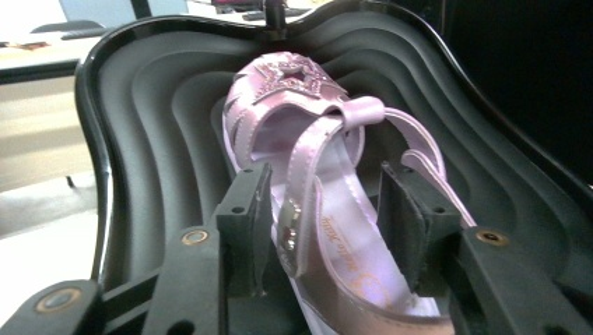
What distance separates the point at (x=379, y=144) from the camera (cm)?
around 19.9 centimeters

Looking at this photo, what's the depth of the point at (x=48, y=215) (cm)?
around 138.4 centimeters

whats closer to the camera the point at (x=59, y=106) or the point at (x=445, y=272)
the point at (x=445, y=272)

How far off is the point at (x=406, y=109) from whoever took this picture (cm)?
around 22.3 centimeters

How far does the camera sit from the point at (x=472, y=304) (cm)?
around 6.7 centimeters

